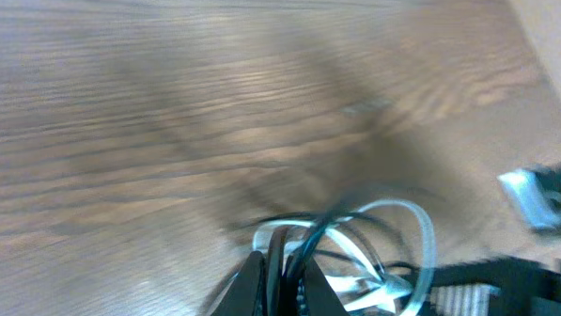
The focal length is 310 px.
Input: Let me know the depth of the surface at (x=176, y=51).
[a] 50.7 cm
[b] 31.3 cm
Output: b
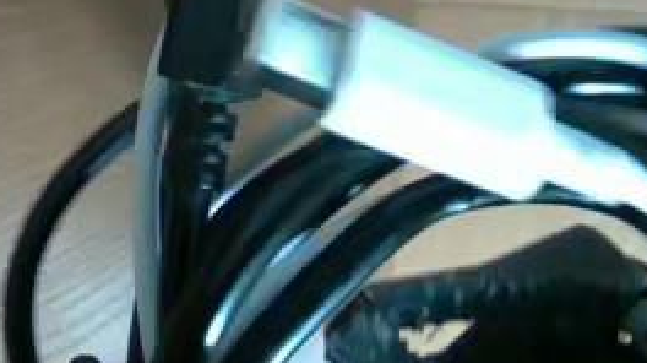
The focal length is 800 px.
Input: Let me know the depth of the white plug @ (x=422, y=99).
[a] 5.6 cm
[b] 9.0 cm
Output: b
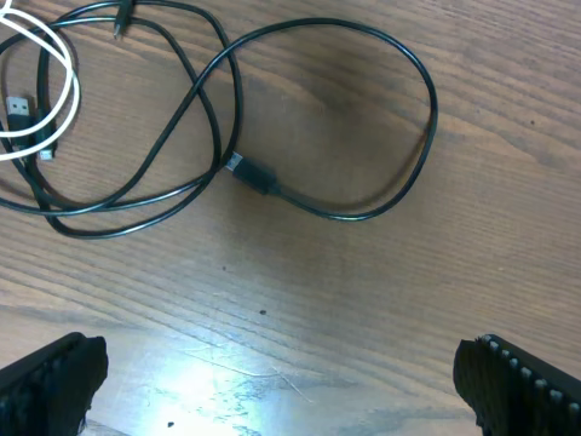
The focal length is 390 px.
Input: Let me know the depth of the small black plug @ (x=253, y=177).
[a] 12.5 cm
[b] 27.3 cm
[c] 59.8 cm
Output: b
